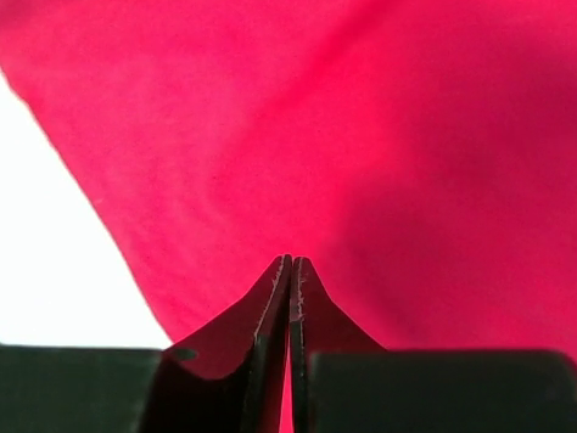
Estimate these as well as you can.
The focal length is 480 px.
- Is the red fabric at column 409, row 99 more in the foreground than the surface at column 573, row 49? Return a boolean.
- false
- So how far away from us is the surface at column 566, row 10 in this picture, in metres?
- roughly 0.13 m
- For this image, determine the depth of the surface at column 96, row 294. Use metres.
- roughly 0.25 m
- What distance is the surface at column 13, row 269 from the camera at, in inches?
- roughly 11 in
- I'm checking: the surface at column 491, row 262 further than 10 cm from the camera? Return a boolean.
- true
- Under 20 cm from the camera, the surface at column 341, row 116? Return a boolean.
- true
